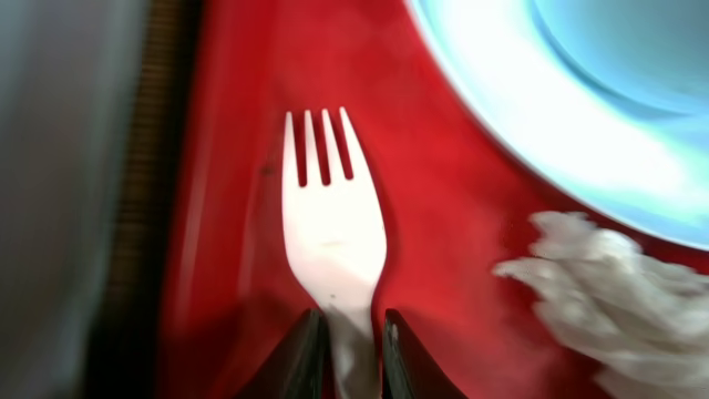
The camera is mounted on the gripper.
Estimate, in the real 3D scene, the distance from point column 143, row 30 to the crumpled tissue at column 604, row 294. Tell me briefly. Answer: Somewhere around 14.4 cm.
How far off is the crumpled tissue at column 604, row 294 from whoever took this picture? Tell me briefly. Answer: 8.6 cm from the camera.
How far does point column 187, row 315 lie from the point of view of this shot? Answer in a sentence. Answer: The camera is 9.8 cm from point column 187, row 315.
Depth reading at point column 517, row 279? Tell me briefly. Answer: Somewhere near 10.2 cm.
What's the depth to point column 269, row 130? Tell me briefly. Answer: Approximately 10.3 cm.
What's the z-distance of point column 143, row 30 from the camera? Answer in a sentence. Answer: It's about 10.5 cm away.
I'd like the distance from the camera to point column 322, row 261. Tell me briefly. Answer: Roughly 9.7 cm from the viewpoint.
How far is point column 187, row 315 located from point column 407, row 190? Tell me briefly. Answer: Somewhere around 7.0 cm.
